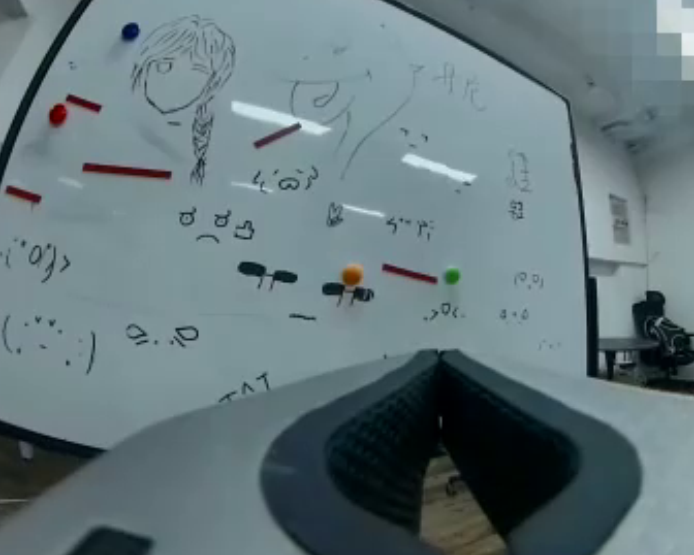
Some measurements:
What distance separates the whiteboard at pixel [267, 234] from the camera? Round it. -> About 46 cm
If I'm looking through this camera, how far away is the point at [670, 252]? Round it. -> About 226 cm
Figure out whether the point at [688, 145] or the point at [385, 331] is nearer the camera. -> The point at [385, 331]
